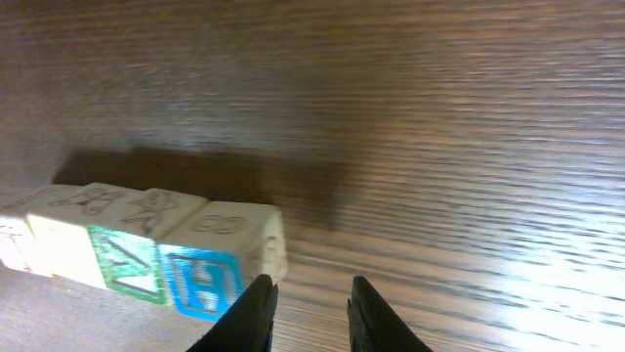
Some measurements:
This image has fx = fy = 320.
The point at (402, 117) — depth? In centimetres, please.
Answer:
9.3 cm.
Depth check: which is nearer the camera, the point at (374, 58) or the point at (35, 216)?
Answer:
The point at (374, 58).
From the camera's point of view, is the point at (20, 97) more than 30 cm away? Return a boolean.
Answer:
False
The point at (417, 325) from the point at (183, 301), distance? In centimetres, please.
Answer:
8.6 cm.
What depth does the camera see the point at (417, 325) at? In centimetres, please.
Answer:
11.9 cm.
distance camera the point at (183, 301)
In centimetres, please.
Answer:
10.8 cm.
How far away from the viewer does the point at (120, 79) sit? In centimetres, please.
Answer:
12.1 cm.
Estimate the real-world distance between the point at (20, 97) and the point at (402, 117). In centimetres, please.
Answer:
16.8 cm.
